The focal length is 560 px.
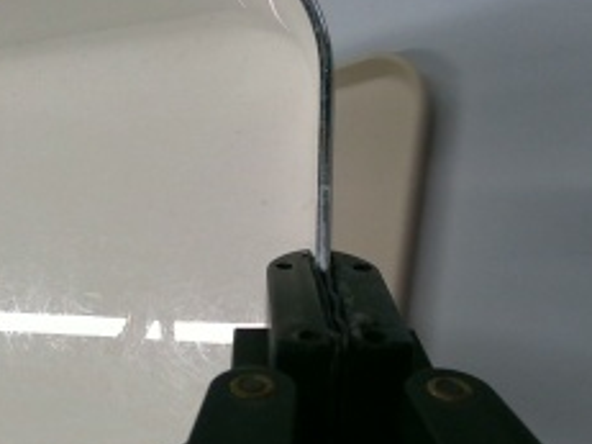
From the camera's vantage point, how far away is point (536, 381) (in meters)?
0.189

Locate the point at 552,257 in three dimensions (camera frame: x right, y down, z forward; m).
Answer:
(0.087, 0.013, 0.196)

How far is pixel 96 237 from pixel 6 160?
0.050 meters

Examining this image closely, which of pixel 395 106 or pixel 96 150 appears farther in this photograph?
pixel 395 106

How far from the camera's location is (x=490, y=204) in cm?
21.7

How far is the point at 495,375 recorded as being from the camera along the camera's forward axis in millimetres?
199

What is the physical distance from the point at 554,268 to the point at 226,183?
0.387 ft

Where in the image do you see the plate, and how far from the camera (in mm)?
(75, 265), 172 mm

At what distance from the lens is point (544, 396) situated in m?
0.186

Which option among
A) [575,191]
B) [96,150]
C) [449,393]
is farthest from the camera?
[575,191]

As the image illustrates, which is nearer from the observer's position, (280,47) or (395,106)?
(280,47)

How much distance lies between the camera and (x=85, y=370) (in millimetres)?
168

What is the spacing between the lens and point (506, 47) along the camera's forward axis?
0.230 metres

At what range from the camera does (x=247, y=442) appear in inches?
2.30

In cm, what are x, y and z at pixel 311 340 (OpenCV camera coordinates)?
(0.2, 1.6, 7.7)

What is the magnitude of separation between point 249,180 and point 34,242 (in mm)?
83

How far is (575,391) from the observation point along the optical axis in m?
0.180
